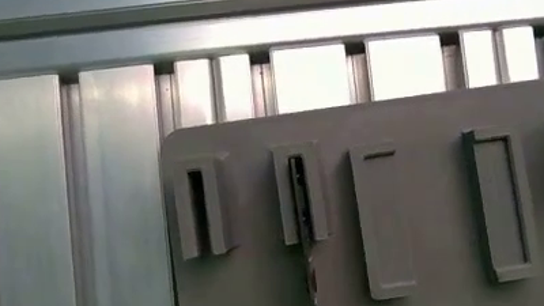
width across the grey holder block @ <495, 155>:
2 cm
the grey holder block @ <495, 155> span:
6 cm
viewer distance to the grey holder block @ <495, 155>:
20 cm
